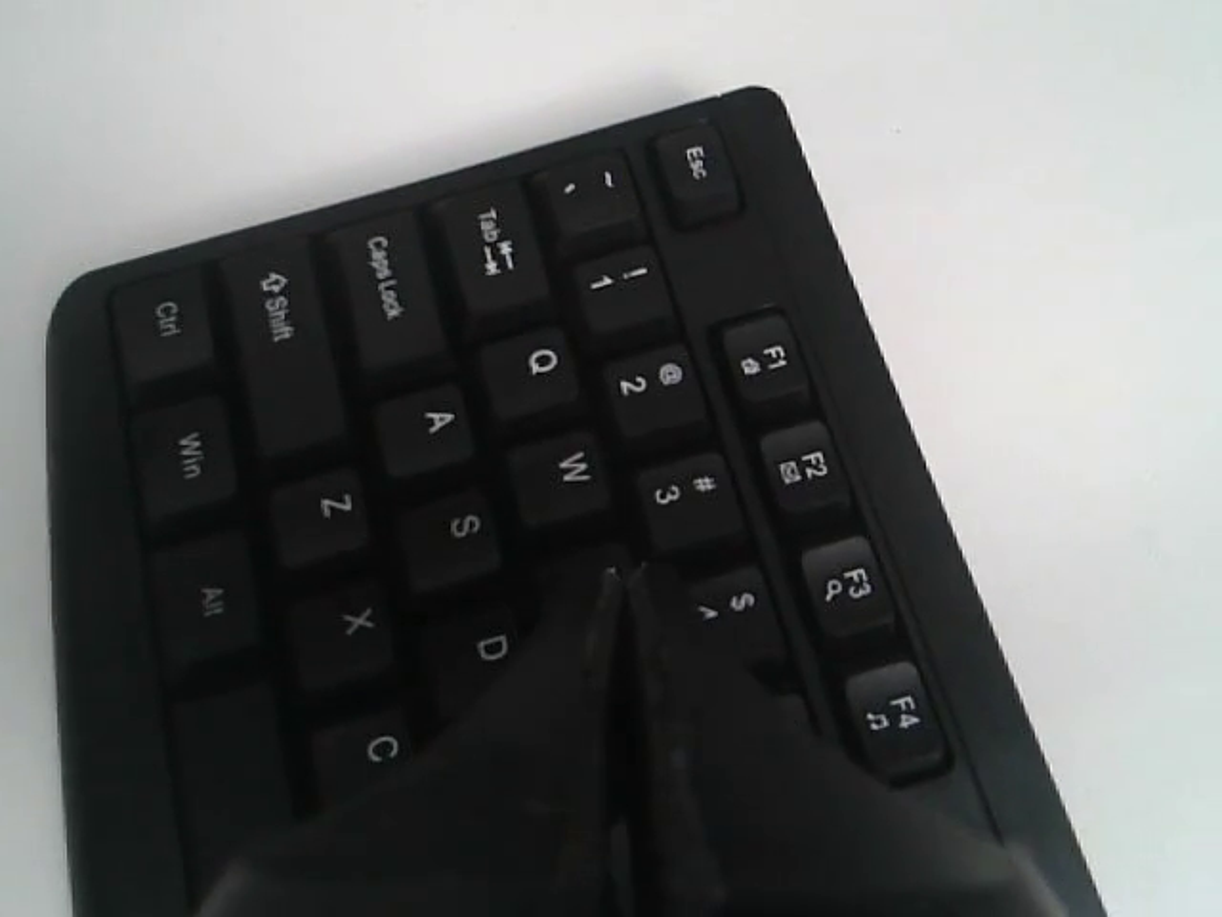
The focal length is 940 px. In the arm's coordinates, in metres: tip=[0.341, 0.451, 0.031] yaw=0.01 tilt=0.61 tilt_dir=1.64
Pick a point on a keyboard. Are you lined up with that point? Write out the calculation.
Keyboard: pixel (346, 425)
Going straight down, the gripper lands at: (623, 681)
Gap right in the image ≈ -0.046 m
Gap up in the image ≈ 0.040 m
Image right, in the arm's axes = (cos(yaw), sin(yaw)) = (cos(0.01), sin(0.01)) = (1.000, 0.010)
Image up, in the arm's axes = (-sin(yaw), cos(yaw)) = (-0.010, 1.000)
Move = gap right × image right + gap up × image up = -0.046 × (1.000, 0.010) + 0.040 × (-0.010, 1.000) = (-0.046, 0.040) m
Target = tip + move = (0.341, 0.451) + (-0.046, 0.040) = (0.295, 0.491) m
Distance to move = √((-0.046)² + 0.040²) = 0.061 m
Lined up (within 0.02 m)? 0.061 ≥ 0.02, so no
